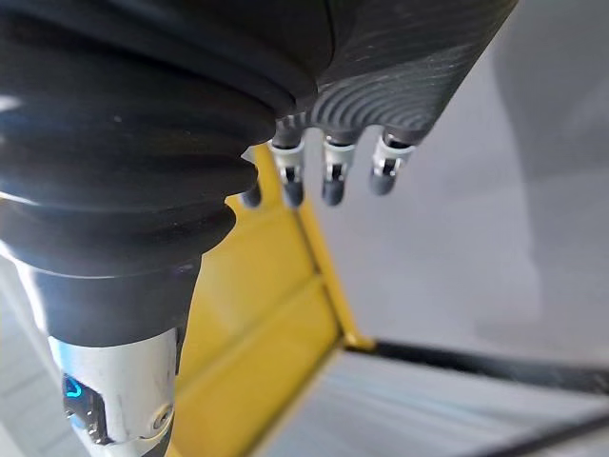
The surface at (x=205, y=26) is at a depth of three centimetres.
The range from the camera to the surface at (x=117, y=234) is four centimetres.
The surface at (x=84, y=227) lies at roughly four centimetres from the camera.
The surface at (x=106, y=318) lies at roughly five centimetres from the camera.
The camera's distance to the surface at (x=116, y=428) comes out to six centimetres.
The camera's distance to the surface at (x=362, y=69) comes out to six centimetres.
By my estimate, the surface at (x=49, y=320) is five centimetres from the camera.
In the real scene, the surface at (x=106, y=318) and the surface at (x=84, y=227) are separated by two centimetres, point to point.
